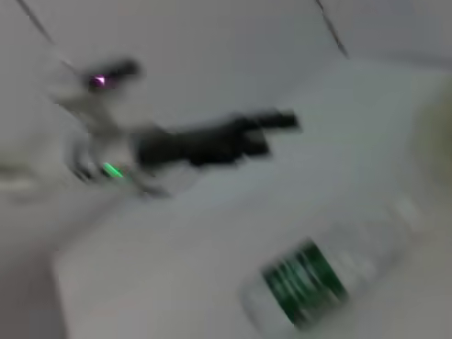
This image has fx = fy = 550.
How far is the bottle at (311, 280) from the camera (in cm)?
49.0
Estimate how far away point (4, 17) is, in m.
0.801
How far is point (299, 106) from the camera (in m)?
0.782
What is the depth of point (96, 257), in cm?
69.5
